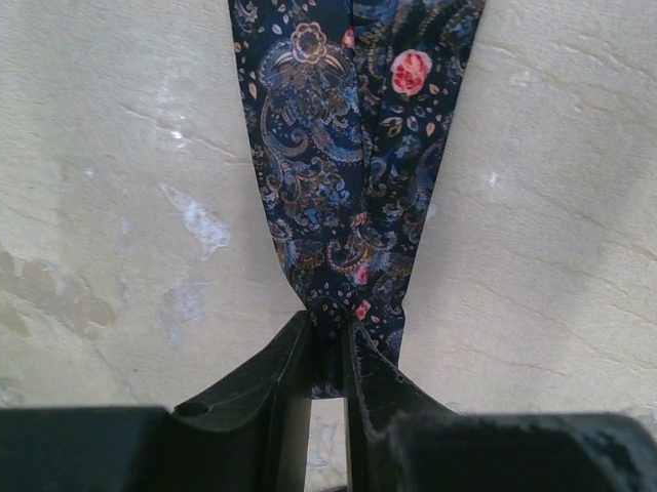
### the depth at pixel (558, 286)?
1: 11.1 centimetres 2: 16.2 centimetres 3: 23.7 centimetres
2: 16.2 centimetres

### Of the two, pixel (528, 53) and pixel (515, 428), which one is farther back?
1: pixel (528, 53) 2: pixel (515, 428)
1: pixel (528, 53)

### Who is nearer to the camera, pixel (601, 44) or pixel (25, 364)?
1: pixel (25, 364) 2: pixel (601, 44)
2: pixel (601, 44)

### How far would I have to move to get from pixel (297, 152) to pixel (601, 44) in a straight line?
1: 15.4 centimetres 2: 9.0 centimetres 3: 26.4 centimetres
2: 9.0 centimetres

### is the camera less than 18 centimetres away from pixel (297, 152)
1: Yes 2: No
1: Yes

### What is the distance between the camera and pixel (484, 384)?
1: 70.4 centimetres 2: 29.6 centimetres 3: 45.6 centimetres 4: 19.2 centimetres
4: 19.2 centimetres

